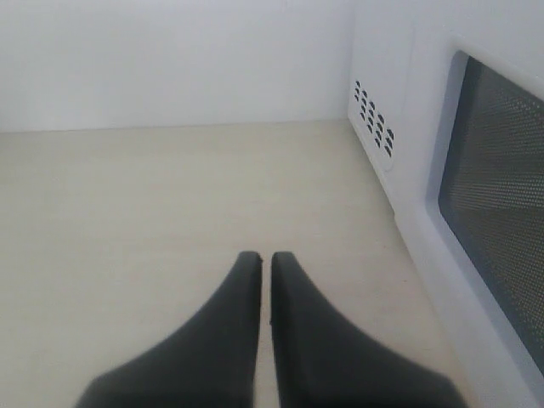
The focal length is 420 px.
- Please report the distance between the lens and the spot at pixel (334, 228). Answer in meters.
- 0.449 meters
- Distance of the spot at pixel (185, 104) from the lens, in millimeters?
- 654 millimeters
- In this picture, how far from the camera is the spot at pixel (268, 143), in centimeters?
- 62.2 centimeters
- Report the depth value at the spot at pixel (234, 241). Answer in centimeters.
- 43.4 centimeters
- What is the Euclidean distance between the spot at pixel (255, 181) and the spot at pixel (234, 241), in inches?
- 4.6 inches
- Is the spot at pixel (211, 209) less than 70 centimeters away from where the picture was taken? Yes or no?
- yes
